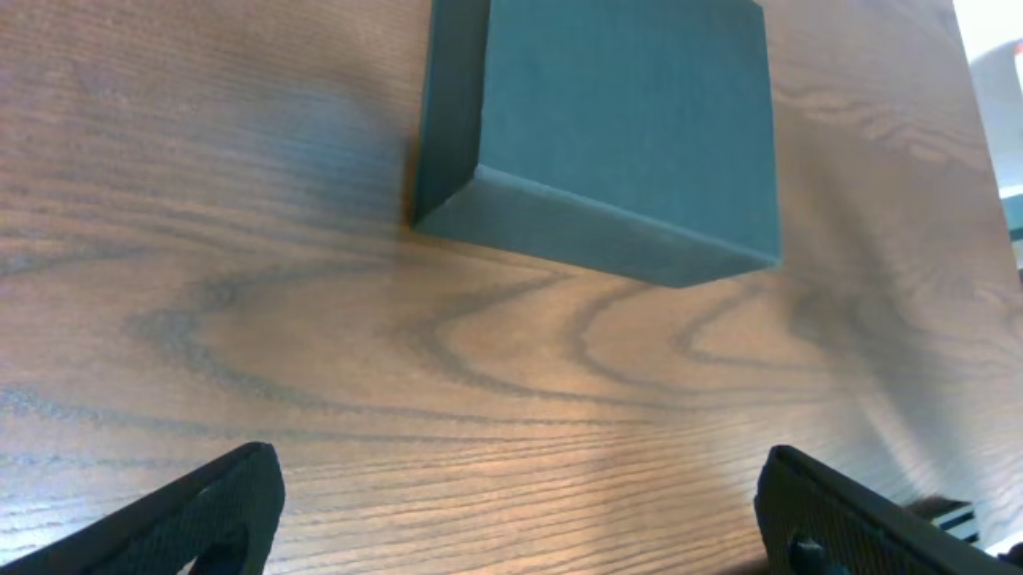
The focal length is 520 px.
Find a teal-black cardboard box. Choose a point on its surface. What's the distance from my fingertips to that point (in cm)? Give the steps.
Where the fingertips would meet: at (510, 472), depth ≈ 9.5 cm
Teal-black cardboard box: at (598, 133), depth ≈ 24.2 cm
Ahead = object depth - fingertip depth = 24.2 - 9.5 = 14.7 cm
Right of the fingertips ≈ 4.0 cm
Down from the fingertips ≈ -10.6 cm
Straight-line distance = √(ahead² + right² + down²) = √(14.7² + 4.0² + (-10.6)²) = 18.6 cm
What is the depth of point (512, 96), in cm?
22.0
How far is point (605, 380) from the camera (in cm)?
32.7
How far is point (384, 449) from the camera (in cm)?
25.1
